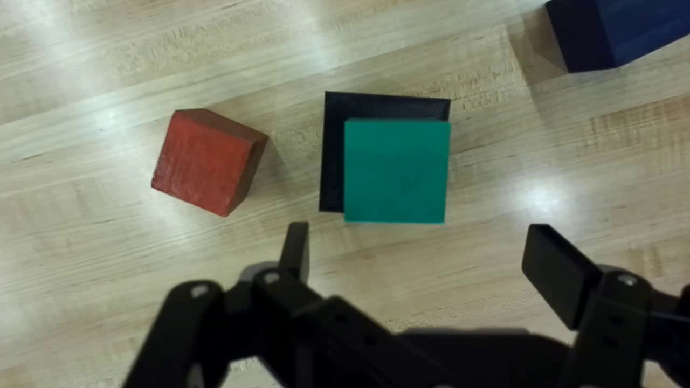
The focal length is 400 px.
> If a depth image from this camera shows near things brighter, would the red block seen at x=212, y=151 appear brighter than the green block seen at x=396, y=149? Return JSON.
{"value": "no"}
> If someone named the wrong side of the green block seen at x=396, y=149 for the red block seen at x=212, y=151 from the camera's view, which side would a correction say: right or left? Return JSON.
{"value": "left"}
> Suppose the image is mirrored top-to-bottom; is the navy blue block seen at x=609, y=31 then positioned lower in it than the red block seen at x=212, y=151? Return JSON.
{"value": "yes"}
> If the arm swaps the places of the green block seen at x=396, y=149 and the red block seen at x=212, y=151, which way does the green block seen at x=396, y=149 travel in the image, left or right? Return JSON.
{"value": "left"}
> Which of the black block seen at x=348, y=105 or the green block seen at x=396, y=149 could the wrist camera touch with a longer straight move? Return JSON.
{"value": "the black block"}
